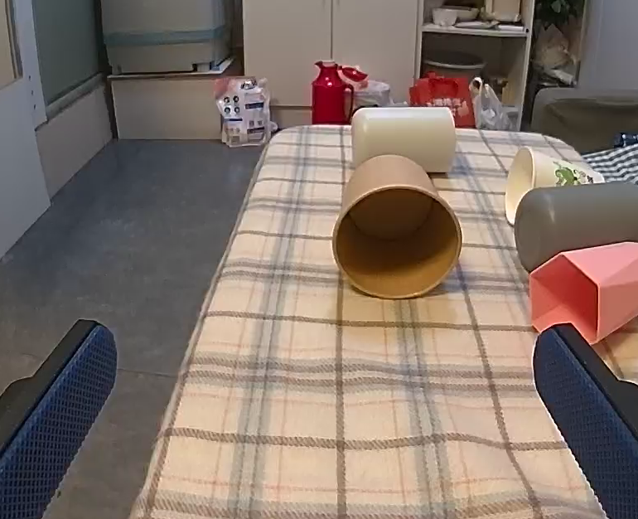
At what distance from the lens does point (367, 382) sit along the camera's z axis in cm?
29.8

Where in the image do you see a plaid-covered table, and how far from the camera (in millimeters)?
(343, 443), 260 millimeters

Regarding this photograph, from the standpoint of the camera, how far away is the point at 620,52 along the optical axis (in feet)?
5.335

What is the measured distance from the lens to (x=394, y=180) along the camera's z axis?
33.3 centimetres

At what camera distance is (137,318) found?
1.099 m

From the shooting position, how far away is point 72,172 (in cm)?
170.5

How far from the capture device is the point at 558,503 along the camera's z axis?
0.713ft

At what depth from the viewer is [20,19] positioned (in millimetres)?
1218

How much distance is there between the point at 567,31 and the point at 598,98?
1217mm

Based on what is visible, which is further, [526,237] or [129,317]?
[129,317]

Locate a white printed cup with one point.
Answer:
[542, 178]

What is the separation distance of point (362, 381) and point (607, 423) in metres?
0.227

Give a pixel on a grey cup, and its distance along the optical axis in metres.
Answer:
[583,221], 0.348 metres

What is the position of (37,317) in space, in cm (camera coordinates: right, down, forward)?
(-65.8, 15.8, 106.8)

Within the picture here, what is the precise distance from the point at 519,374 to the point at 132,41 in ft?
6.446

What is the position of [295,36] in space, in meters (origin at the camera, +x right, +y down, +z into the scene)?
(-0.095, -0.866, 1.858)

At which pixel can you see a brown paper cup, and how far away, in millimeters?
(397,225), 424 millimeters

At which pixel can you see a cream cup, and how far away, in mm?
[403,138], 497 mm

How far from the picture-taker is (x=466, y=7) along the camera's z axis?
6.383ft

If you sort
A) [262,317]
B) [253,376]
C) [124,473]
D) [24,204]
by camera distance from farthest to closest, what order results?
1. [24,204]
2. [124,473]
3. [262,317]
4. [253,376]

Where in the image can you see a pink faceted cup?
(597, 290)

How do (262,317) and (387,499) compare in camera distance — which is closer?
(387,499)

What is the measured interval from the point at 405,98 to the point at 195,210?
3.245 ft
